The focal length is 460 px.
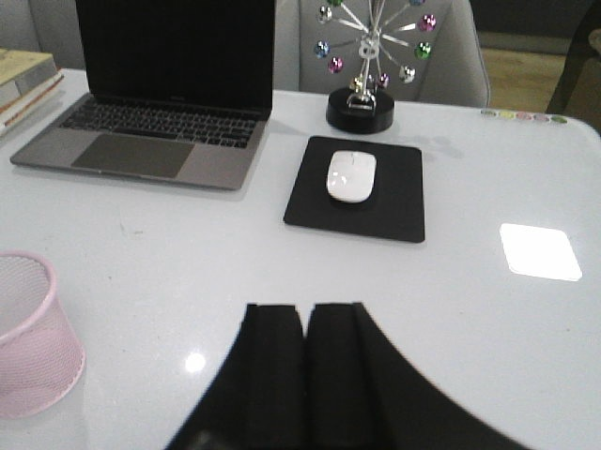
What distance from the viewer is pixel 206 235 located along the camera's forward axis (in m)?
0.435

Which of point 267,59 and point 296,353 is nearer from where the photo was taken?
point 296,353

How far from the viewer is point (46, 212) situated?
473 mm

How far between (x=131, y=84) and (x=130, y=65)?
0.028 meters

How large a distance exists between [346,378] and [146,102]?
0.659 m

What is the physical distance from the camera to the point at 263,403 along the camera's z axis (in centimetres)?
7.8

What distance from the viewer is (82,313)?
0.358 meters

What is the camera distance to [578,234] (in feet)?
1.454

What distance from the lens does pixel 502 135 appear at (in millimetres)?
611

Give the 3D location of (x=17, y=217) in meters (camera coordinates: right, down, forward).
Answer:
(-0.281, 0.004, 0.468)

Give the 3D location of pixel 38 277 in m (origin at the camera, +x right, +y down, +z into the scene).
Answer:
(-0.163, 0.040, 0.292)

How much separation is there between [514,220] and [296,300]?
241 millimetres

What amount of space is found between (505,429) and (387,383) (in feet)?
0.868

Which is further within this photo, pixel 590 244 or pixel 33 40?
pixel 33 40

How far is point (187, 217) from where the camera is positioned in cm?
45.7

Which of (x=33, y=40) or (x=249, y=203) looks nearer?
(x=249, y=203)

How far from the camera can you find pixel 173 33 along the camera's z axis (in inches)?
24.52

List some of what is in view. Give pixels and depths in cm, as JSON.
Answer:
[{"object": "pink holder", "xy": [31, 336], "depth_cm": 26.7}]
